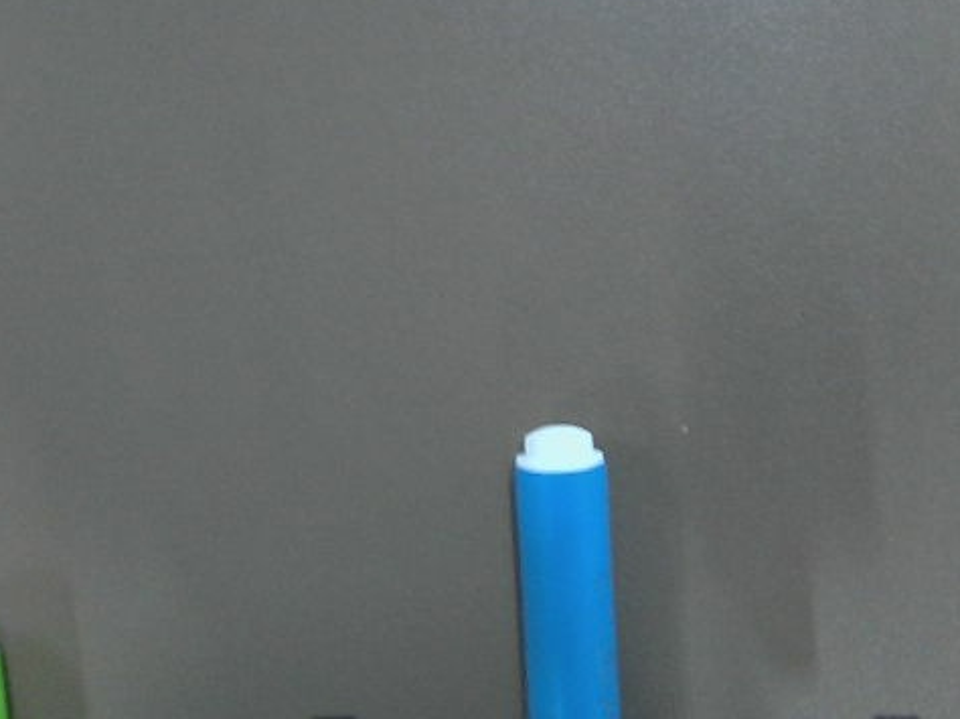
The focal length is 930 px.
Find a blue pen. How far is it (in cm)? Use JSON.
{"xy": [562, 485], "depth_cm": 15.2}
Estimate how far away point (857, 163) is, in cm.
17.1
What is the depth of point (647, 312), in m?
0.170
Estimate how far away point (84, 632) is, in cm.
16.9
